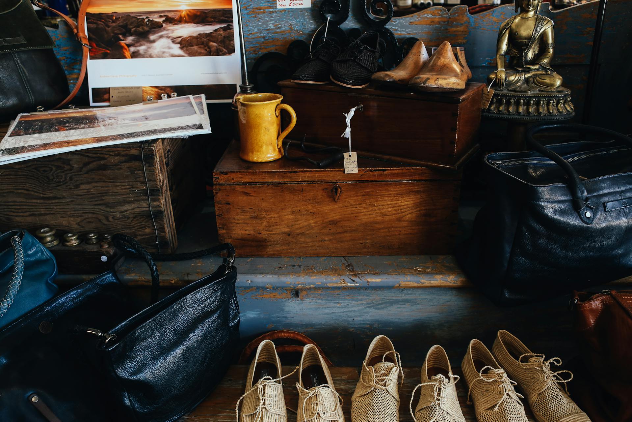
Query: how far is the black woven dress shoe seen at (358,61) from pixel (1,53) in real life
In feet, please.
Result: ~2.5 feet.
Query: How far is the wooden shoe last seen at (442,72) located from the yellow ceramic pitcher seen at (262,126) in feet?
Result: ~1.3 feet.
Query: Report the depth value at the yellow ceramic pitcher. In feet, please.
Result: ~4.0 feet.
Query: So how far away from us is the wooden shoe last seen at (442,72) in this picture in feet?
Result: ~3.8 feet.
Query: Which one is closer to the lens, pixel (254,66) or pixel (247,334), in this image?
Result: Pixel (247,334).
